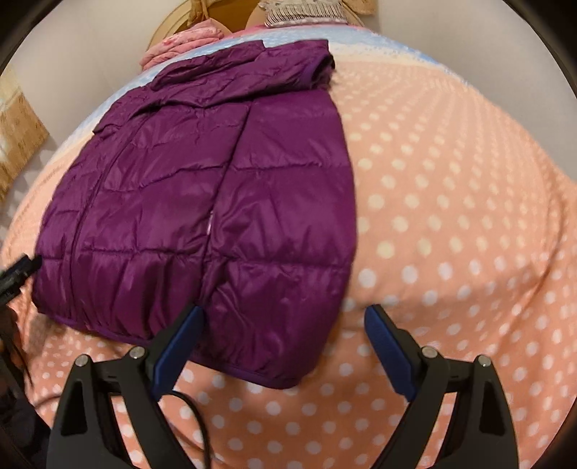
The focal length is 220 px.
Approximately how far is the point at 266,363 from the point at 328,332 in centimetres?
3.4

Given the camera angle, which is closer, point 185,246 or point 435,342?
point 435,342

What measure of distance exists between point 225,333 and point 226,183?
0.293 feet

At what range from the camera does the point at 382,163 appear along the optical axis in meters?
0.137

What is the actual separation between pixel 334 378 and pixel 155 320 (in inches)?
4.16

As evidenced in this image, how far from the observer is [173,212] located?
0.126 metres

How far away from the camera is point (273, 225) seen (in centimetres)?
11.5

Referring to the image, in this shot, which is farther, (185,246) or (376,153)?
(376,153)

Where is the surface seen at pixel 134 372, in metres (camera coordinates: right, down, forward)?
(-0.049, 0.042, 0.053)

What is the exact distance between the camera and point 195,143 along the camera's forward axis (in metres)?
0.158

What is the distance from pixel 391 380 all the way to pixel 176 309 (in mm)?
114

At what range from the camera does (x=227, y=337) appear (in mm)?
104

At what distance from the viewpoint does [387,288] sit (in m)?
0.103

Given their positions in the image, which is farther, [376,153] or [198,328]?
[376,153]

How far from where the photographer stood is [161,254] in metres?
0.116

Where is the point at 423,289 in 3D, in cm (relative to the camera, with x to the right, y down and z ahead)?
(7.4, 2.3, 9.7)

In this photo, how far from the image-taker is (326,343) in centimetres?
10.2

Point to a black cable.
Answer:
[197, 414]
